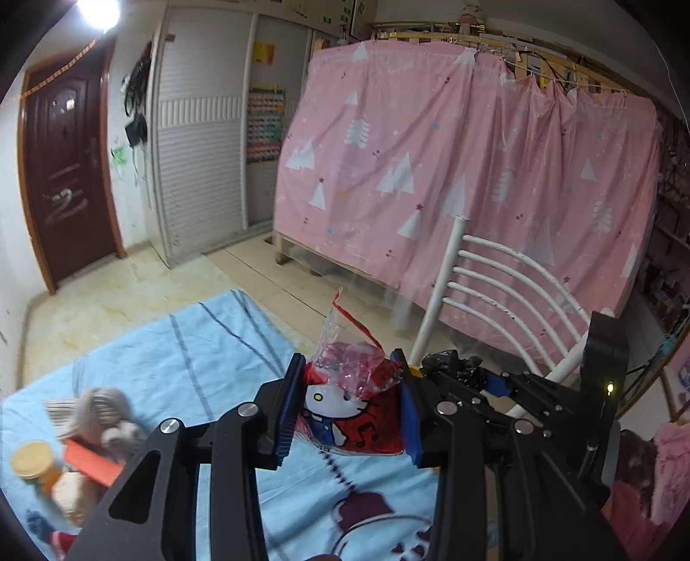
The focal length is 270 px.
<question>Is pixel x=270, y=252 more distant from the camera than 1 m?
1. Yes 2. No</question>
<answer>1</answer>
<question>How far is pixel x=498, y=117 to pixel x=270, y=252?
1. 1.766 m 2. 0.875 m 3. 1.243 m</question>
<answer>1</answer>
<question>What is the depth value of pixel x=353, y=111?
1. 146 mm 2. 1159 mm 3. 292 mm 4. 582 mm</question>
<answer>2</answer>
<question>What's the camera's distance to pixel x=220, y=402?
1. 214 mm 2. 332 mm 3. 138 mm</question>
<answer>1</answer>
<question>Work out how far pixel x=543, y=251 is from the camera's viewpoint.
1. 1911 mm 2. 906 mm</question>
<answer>2</answer>
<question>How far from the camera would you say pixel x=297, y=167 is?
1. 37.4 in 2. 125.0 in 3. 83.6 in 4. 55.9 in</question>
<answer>4</answer>
